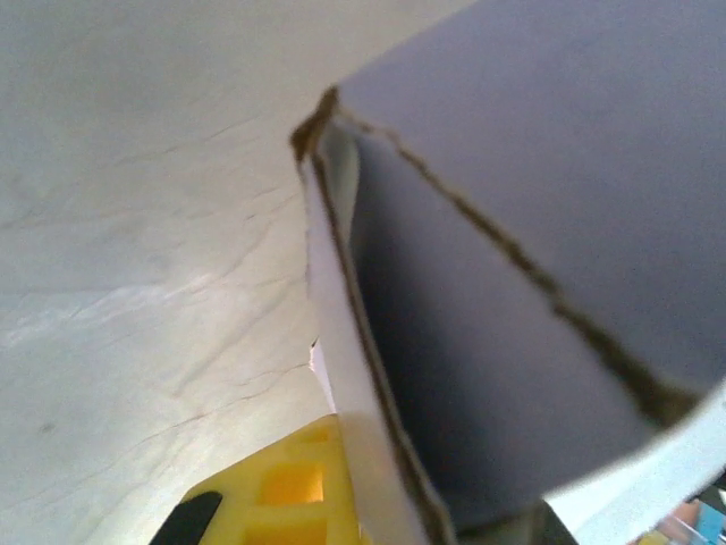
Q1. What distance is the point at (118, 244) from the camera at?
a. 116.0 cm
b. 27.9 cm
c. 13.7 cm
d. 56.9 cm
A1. c

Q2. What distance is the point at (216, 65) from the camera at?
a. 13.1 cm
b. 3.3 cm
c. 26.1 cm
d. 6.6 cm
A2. a

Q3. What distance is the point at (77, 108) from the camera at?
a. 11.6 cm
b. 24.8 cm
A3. a

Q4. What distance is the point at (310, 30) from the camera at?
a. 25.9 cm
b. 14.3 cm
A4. b

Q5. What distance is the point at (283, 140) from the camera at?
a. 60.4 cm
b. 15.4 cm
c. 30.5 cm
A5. b

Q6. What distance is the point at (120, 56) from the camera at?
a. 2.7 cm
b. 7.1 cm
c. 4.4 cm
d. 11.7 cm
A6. d

